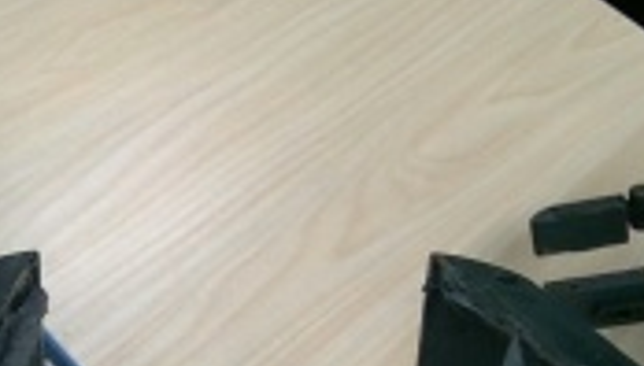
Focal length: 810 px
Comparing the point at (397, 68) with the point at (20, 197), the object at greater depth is the point at (397, 68).
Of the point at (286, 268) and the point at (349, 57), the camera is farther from the point at (349, 57).
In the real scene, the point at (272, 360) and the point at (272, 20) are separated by 232 millimetres, point to point.
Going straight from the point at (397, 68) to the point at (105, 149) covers 191 millimetres.
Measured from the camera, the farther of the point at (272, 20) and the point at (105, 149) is the point at (272, 20).
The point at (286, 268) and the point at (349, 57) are 161 millimetres apart.
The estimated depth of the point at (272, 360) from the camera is 377 millimetres.
